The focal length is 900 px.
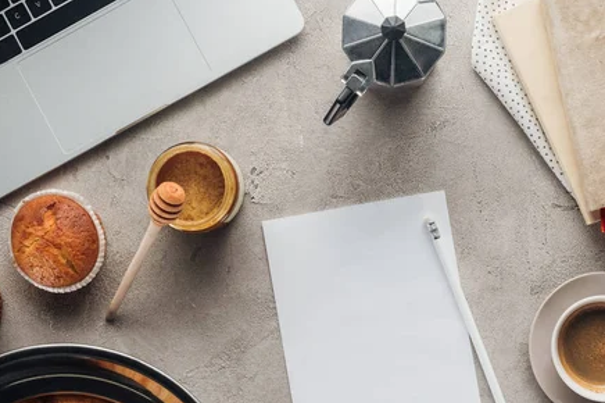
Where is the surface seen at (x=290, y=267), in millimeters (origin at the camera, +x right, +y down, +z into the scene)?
(-13, 71, 962)

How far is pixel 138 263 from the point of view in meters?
0.90

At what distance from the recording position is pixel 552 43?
91 centimetres

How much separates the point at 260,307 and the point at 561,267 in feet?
1.07

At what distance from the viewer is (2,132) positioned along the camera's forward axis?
94 centimetres

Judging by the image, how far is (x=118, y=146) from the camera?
38.4 inches

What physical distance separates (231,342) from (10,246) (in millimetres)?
256

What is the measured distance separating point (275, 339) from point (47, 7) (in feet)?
1.37

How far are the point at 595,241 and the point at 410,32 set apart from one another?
12.3 inches

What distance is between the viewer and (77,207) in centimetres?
93

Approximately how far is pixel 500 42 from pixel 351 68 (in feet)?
0.63

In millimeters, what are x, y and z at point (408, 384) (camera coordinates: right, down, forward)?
(113, 195, 951)

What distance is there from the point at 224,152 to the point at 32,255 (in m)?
0.22

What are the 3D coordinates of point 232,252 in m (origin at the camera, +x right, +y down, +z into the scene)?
(-0.08, 0.05, 0.97)

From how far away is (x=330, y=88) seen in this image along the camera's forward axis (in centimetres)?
97

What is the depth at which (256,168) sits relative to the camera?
971 mm

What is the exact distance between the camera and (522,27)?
0.93 m

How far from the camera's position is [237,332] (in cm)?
97
